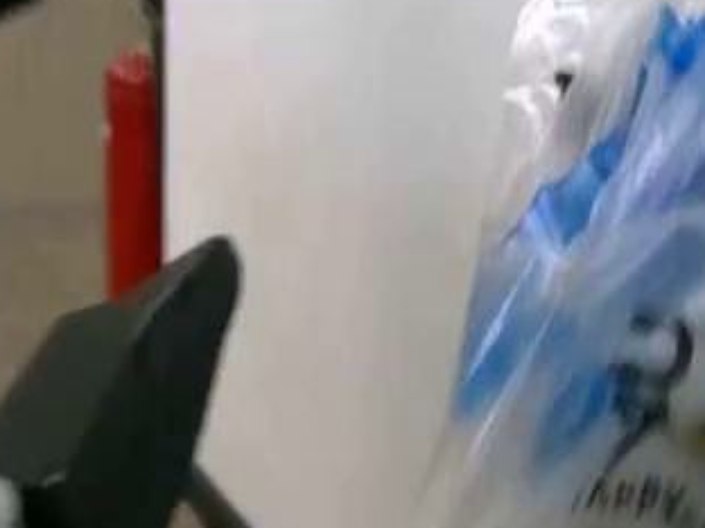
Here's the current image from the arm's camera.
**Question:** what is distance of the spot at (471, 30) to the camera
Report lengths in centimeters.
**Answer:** Roughly 51.8 cm

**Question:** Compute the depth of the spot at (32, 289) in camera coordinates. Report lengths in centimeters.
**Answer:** Roughly 156.8 cm

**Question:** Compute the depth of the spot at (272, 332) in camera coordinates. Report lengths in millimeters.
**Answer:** Roughly 786 mm

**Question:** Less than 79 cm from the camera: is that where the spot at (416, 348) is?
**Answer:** Yes

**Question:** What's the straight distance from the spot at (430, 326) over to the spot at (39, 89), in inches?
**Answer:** Roughly 69.6 in

